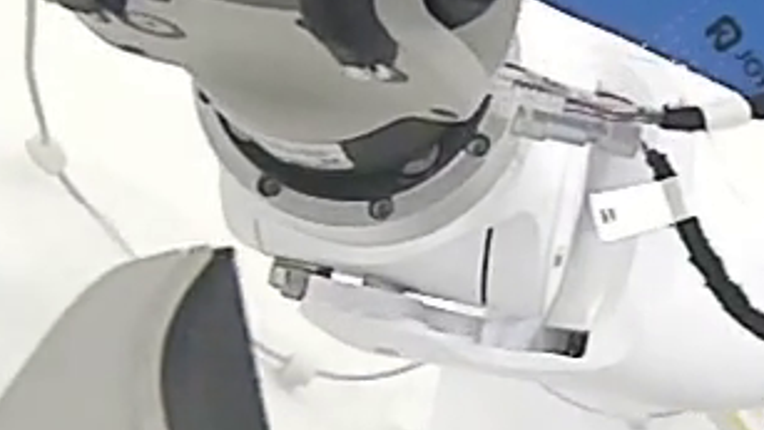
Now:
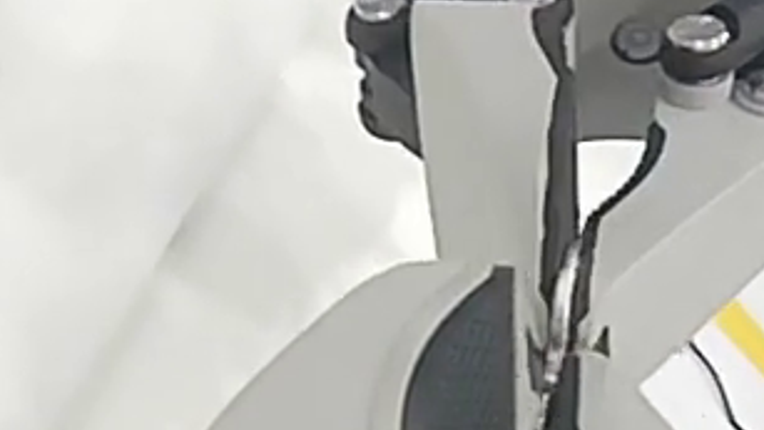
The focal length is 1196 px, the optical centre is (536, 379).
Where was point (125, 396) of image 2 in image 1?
out of view
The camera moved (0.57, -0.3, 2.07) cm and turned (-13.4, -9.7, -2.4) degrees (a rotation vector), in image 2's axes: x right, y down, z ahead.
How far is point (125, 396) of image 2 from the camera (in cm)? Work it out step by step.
Same point in image 1: out of view, so can't triangulate
Estimated depth ≈ 28.5 cm
